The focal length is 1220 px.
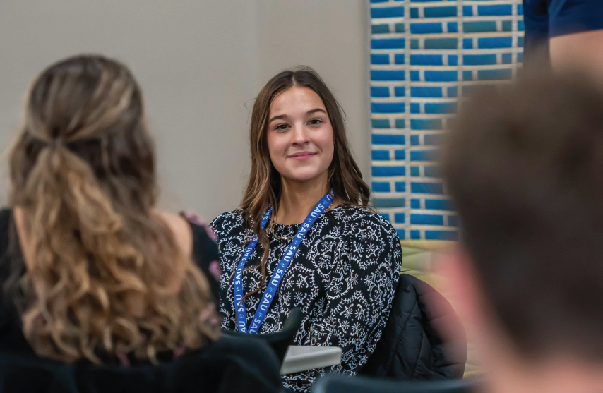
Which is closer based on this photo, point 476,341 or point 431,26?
point 476,341

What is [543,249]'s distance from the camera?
1046 millimetres

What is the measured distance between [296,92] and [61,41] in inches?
40.3

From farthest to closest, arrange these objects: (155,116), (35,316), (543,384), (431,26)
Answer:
1. (431,26)
2. (155,116)
3. (35,316)
4. (543,384)

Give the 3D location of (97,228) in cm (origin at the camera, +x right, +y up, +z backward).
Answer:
(-35, -6, -211)

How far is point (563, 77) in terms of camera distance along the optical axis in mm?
1055

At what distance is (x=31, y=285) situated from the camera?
2.11 meters

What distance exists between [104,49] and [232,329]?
5.72 ft

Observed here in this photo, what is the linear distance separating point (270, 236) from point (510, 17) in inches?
118

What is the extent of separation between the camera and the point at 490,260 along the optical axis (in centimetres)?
111

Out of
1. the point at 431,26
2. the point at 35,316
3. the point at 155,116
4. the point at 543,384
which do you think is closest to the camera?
the point at 543,384

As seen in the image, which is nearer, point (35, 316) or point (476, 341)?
point (476, 341)

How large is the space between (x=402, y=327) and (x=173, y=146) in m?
2.54

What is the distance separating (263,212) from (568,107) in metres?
4.12

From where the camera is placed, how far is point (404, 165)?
7.69 m

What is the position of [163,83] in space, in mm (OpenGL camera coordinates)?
(-729, 597, -6469)

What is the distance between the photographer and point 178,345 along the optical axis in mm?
2180

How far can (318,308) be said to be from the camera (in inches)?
177

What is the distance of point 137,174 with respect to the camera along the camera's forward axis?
2289 millimetres

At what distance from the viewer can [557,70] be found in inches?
42.4

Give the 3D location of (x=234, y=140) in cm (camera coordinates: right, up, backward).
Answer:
(-43, 36, -789)

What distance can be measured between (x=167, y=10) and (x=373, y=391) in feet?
17.2

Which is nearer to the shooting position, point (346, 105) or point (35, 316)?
point (35, 316)
